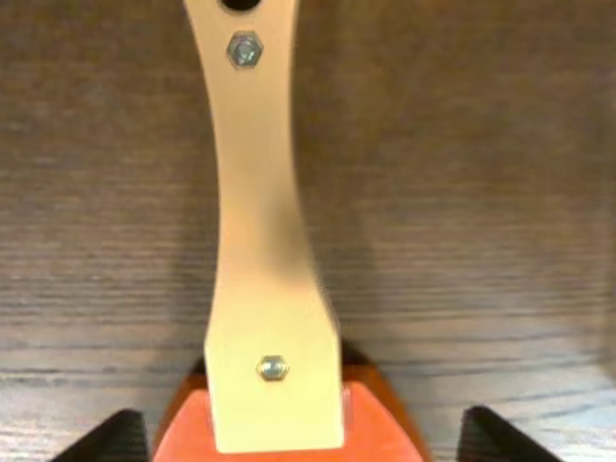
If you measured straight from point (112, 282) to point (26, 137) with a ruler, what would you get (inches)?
1.7
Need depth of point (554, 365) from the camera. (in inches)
5.7
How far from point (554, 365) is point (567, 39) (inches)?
3.4
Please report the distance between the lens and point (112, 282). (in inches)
5.6
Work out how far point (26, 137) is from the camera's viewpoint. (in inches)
5.3
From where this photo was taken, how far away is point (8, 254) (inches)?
5.6
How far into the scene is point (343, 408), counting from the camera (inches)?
5.3
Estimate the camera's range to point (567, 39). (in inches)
5.0
